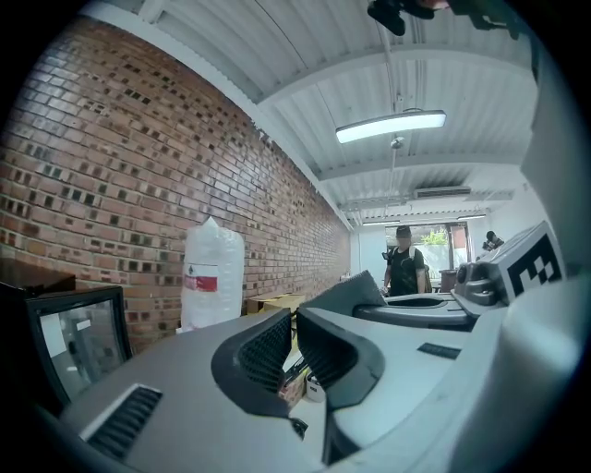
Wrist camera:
Pixel column 309, row 334 and pixel column 362, row 133: which of them is farther from the lens? -> Pixel column 362, row 133.
Pixel column 257, row 235 and pixel column 281, row 323: which of them is farther from the lens? -> Pixel column 257, row 235.
Pixel column 367, row 312 and pixel column 186, row 177: which of them is farther from the lens? -> Pixel column 186, row 177.
What's the camera's distance to pixel column 235, row 236? -> 554mm.
